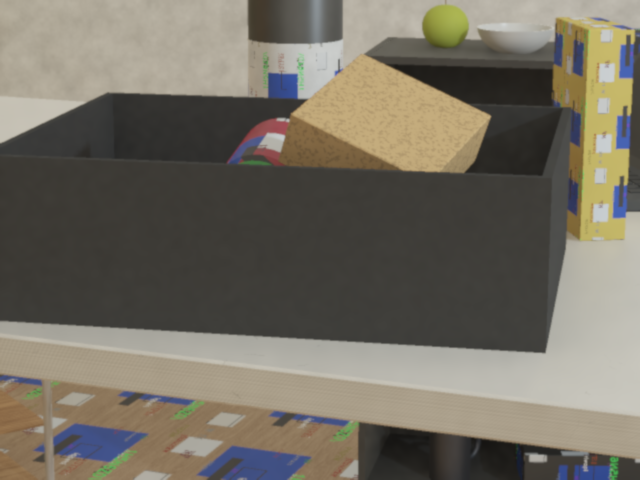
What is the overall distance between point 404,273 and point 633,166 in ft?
2.069

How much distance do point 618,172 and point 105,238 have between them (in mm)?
483

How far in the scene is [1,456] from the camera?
3347 millimetres

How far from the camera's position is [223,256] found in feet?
3.753

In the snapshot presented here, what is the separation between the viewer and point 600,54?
1.390m

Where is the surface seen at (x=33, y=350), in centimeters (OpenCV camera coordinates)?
(-19.8, 7.6, 114.9)

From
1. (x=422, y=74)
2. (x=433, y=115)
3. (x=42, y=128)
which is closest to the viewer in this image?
(x=433, y=115)

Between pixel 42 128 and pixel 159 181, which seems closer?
pixel 159 181

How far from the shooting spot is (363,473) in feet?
8.936

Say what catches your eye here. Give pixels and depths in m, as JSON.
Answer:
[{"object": "box", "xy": [595, 121], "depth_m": 1.403}]

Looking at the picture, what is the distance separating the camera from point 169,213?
1.144 meters

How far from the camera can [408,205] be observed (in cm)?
111.1

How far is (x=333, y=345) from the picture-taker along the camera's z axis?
3.717ft

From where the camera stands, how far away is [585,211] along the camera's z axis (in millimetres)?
1420

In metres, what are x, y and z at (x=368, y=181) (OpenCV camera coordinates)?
(0.032, -0.039, 1.112)

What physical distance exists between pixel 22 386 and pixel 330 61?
242.8 centimetres

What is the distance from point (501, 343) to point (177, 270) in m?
0.229

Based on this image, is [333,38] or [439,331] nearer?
[439,331]
